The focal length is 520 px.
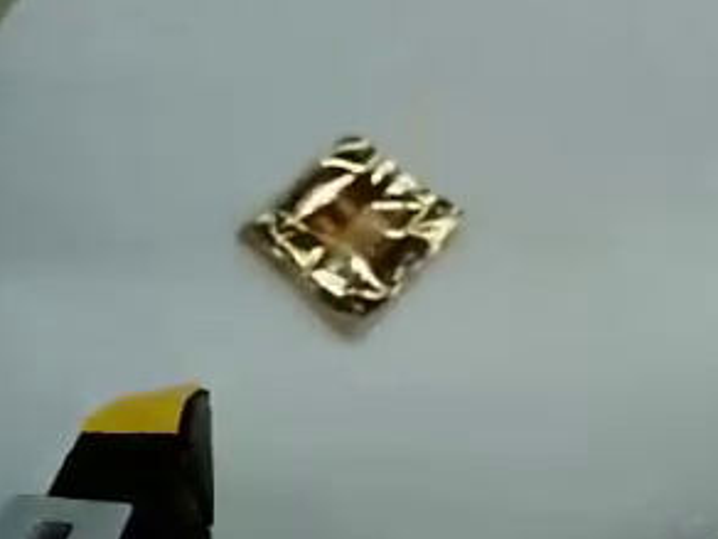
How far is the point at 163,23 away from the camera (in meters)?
0.265

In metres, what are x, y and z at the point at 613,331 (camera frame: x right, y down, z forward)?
(0.086, 0.024, 0.165)

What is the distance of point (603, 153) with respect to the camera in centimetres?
19.8

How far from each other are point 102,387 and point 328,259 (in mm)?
100

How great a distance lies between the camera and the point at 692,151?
0.194 metres

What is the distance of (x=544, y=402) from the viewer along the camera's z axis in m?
0.158

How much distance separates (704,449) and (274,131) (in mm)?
208

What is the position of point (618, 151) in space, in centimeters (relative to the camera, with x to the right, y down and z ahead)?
(11.0, -4.8, 19.8)

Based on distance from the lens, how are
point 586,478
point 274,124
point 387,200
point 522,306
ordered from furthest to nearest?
point 274,124, point 387,200, point 522,306, point 586,478

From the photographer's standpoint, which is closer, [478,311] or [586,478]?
[586,478]

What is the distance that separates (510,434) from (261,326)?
8.9 cm

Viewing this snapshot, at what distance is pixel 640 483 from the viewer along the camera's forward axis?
14.1 centimetres

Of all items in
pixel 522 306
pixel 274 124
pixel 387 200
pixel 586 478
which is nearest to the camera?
pixel 586 478

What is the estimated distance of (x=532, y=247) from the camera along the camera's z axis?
18.3cm

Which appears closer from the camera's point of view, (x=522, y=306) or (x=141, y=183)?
(x=522, y=306)

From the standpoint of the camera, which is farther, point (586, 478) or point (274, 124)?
point (274, 124)

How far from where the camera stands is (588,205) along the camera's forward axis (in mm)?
188

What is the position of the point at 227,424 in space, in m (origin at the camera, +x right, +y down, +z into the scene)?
(-0.045, 0.052, 0.166)

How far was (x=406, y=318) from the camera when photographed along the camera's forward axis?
6.96 inches

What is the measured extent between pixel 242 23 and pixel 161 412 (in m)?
0.224

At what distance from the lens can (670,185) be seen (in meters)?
0.187

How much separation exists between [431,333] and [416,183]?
0.060 m

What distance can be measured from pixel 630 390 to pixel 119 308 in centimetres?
18.6
